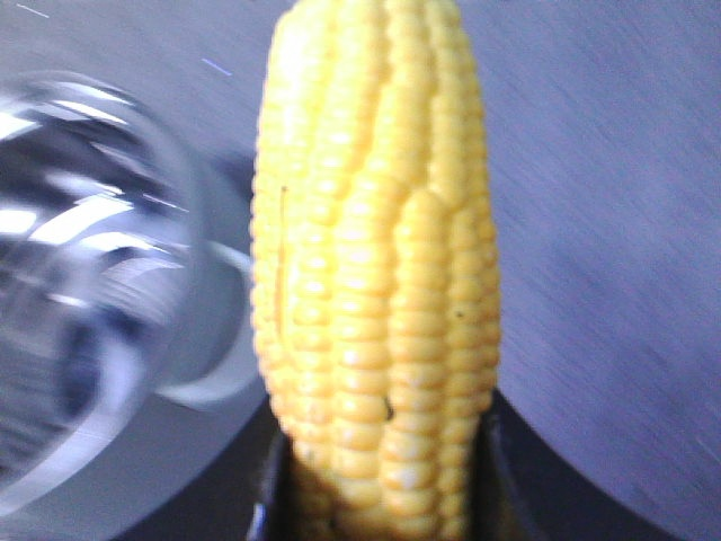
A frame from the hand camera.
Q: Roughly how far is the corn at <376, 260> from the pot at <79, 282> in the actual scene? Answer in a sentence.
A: A straight line from the corn at <376, 260> to the pot at <79, 282> would be 351 millimeters long.
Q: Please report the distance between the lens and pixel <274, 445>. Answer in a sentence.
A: Along the camera's viewing axis, pixel <274, 445> is 85 millimeters out.
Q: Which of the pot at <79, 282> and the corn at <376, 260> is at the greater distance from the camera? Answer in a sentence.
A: Of the pot at <79, 282> and the corn at <376, 260>, the more distant from the viewpoint is the pot.
